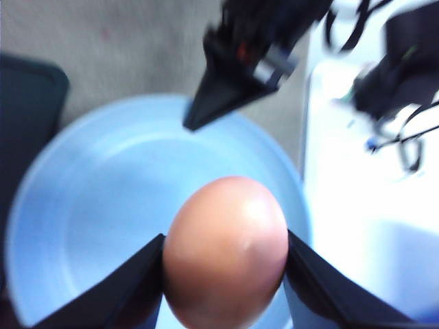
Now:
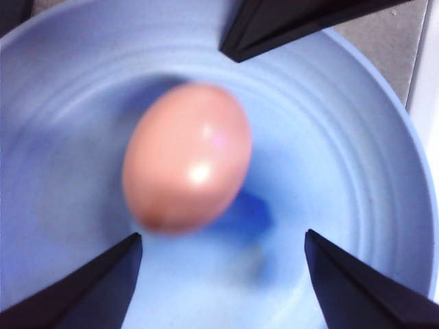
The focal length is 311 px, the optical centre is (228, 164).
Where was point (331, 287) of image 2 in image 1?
on the gripper
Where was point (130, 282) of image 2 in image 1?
on the gripper
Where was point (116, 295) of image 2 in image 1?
on the gripper
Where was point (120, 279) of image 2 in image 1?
on the gripper
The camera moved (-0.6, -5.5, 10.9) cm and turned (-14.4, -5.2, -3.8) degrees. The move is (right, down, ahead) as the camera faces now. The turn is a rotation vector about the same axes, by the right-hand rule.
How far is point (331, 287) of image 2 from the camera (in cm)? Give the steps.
Match in image 1: it moves with the camera, so can't triangulate
Depth by eye ≈ 10.0 cm
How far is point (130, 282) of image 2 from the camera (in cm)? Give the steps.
Match in image 1: it moves with the camera, so can't triangulate
Depth by eye ≈ 11.1 cm
